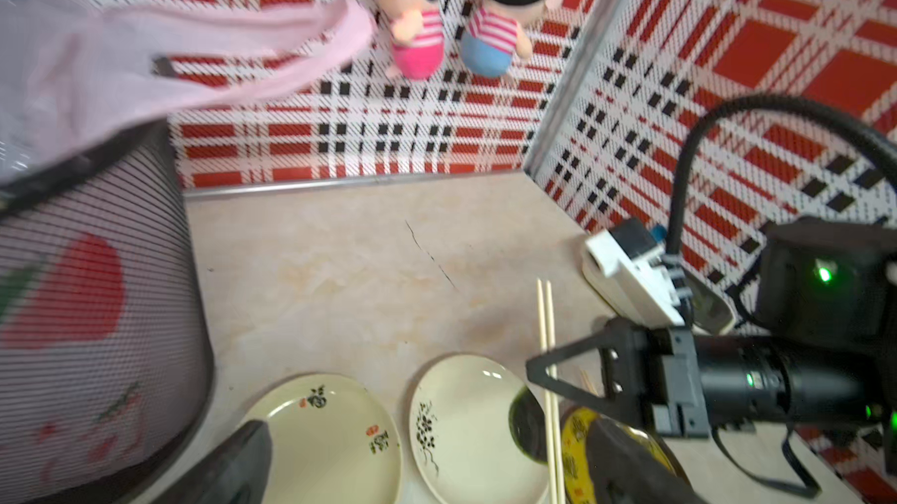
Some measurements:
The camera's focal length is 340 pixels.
Q: Should the TCP slide left or right to align with the calligraphy plate located at [481, 475]?
(A) left (B) right
A: B
Q: Ignoring left-right and up-down, how far ahead of the fingers along the gripper's pointing direction is the calligraphy plate located at [481, 475]?
(A) 5.2 inches (B) 9.3 inches (C) 1.6 inches (D) 2.9 inches
A: A
Q: how much up/down does the arm need to go, in the gripper frame, to face the calligraphy plate located at [481, 475] straight on
(A) up: 9.4 inches (B) down: 9.4 inches
A: B
